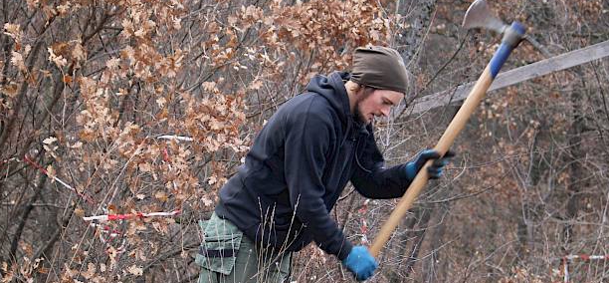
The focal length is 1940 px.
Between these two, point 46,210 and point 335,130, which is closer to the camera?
point 335,130

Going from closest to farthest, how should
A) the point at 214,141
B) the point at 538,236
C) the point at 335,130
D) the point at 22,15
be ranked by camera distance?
the point at 335,130 → the point at 214,141 → the point at 22,15 → the point at 538,236

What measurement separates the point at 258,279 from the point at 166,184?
8.12 feet

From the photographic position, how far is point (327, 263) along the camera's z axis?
36.2ft

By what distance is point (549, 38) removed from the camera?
26986 millimetres

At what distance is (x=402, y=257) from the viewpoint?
12989 mm

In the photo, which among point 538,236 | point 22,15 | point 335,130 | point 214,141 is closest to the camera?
point 335,130

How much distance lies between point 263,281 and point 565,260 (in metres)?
10.1

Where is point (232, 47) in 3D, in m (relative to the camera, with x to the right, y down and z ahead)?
(-0.42, -0.55, 11.38)

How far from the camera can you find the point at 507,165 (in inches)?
1163

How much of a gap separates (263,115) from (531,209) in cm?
1593

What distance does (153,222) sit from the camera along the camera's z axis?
34.1ft

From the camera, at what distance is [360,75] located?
8.00 m

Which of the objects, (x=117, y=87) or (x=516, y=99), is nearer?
(x=117, y=87)

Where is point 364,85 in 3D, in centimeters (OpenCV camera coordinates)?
(25, -23, 800)

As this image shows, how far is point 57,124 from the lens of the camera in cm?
1191

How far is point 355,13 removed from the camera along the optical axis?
12113 mm

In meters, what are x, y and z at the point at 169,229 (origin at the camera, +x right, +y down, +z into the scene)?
(-0.86, 0.56, 12.44)

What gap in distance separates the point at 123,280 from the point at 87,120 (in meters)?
2.01

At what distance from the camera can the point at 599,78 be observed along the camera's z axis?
23364mm

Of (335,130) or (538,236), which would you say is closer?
(335,130)

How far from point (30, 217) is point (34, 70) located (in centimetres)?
289

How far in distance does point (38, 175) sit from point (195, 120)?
273 cm
